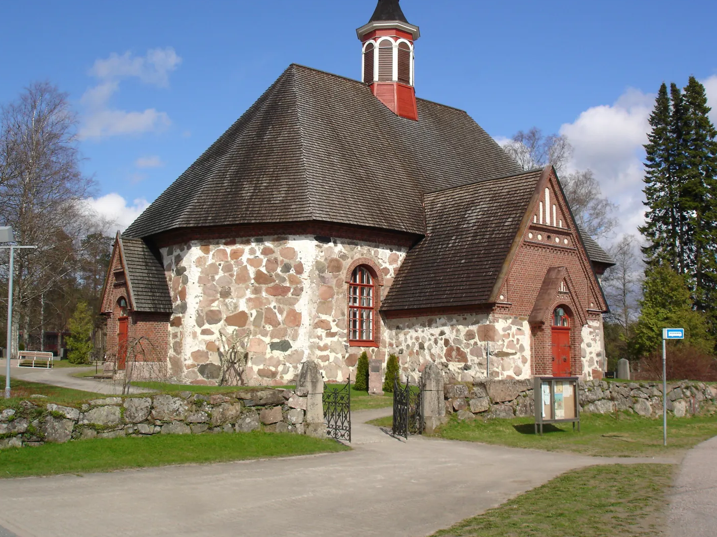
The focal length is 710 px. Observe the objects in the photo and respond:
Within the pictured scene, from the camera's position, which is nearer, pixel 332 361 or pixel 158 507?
pixel 158 507

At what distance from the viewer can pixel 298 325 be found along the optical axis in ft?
73.3

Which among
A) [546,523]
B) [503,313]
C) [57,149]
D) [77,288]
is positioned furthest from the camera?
[77,288]

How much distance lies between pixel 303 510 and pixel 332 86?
23.4 meters

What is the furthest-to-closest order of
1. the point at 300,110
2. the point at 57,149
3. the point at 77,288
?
the point at 77,288
the point at 57,149
the point at 300,110

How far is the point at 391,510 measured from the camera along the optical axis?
28.8ft

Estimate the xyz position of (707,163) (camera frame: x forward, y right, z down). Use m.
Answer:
(42.91, 21.18, -6.36)

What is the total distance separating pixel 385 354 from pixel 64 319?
43.3m

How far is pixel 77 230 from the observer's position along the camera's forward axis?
40.6 meters

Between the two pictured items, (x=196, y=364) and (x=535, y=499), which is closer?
(x=535, y=499)

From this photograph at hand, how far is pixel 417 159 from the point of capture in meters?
29.2

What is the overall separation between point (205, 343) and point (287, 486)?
13199mm

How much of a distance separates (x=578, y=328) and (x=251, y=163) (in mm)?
12347

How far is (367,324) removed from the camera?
80.3 feet

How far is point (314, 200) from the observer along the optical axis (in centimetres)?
2253

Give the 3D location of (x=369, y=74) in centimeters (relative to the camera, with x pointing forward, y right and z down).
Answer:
(3286, 53, -905)

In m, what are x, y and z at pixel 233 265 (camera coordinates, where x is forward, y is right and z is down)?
(22.87, -4.04, -0.08)

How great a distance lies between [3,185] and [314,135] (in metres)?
15.5

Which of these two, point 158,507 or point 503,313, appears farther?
point 503,313

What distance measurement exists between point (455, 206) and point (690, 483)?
15878mm

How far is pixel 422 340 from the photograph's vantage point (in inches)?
927

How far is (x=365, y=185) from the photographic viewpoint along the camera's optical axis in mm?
24923

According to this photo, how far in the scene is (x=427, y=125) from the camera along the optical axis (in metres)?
32.6
